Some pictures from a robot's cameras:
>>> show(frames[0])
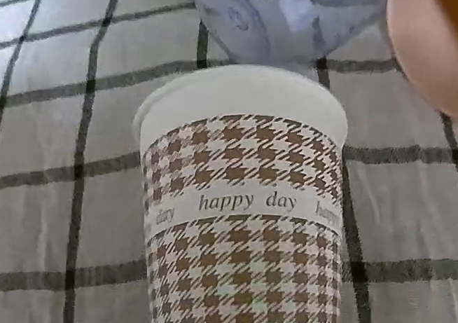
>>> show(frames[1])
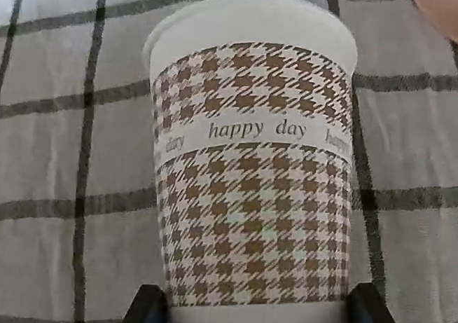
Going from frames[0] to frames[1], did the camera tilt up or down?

down

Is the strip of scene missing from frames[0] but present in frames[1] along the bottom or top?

bottom

